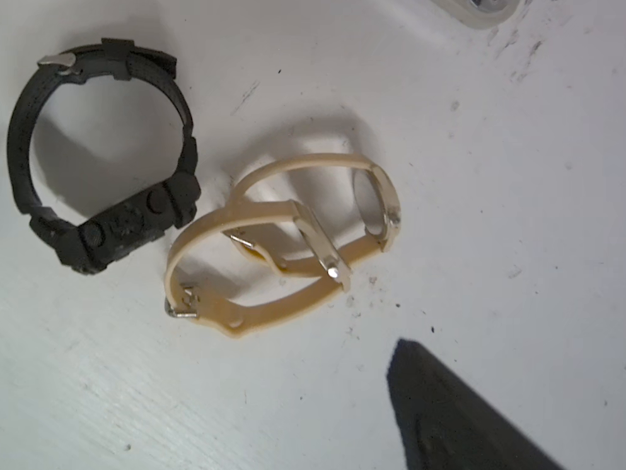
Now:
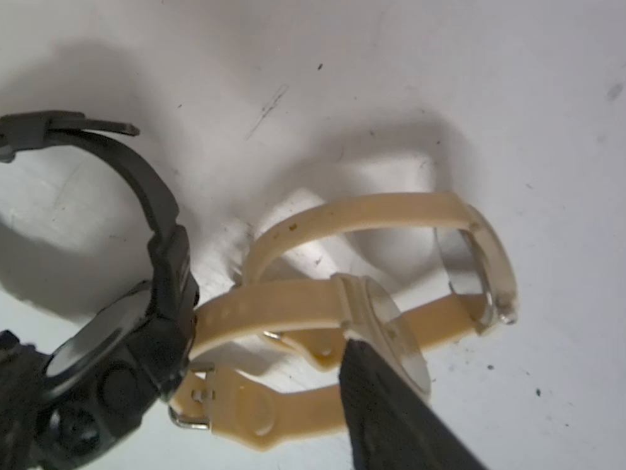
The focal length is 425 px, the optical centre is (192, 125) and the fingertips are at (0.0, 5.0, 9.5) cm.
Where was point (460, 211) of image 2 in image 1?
[365, 160]
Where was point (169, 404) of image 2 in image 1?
[166, 294]
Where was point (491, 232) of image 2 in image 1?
[383, 171]
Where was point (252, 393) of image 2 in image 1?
[227, 304]
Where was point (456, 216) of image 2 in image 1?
[362, 161]
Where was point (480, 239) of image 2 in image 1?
[376, 173]
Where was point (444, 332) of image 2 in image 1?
[362, 253]
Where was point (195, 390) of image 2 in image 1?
[186, 292]
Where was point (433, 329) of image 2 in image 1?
[356, 253]
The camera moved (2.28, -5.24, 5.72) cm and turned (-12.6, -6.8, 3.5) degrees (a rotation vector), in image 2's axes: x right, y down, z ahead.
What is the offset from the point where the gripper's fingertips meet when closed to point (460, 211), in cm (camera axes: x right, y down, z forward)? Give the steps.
Same point in image 1: (365, 160)
Lens distortion: small
With the camera's turn undone = (365, 160) rotated by (12.6, 6.8, -3.5) degrees = (428, 52)
Parallax in y = 52 - 211 = -159 px
Pixels from centre = 52 - 125 = -73 px
Depth = (focal length * move down - pixels from centre * move ahead) / parallax = (425 * (-5.24) - (-73) * 5.72) / (-159) = (-2227 - (-417.56)) / (-159) = -1809.44 / (-159) = 11.4 cm
Right of the camera ≈ 7.2 cm
Down from the camera ≈ 2.1 cm
Offset = (right, down, depth) - fingertips = (7.2, 2.1, 11.4) - (0.0, 5.0, 9.5) = (7.2, -2.9, 1.9) cm
Between the fingers? no
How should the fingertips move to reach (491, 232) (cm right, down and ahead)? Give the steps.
Same point in image 1: (383, 171)
Lens distortion: small
With the camera's turn undone = (383, 171) rotated by (12.6, 6.8, -3.5) degrees = (448, 63)
Parallax in y = 63 - 232 = -169 px
Pixels from centre = 63 - 125 = -62 px
Depth = (focal length * move down - pixels from centre * move ahead) / parallax = (425 * (-5.24) - (-62) * 5.72) / (-169) = (-2227 - (-354.64)) / (-169) = -1872.36 / (-169) = 11.1 cm
Right of the camera ≈ 7.8 cm
Down from the camera ≈ 2.6 cm
Offset = (right, down, depth) - fingertips = (7.8, 2.6, 11.1) - (0.0, 5.0, 9.5) = (7.8, -2.4, 1.6) cm
Between the fingers? no
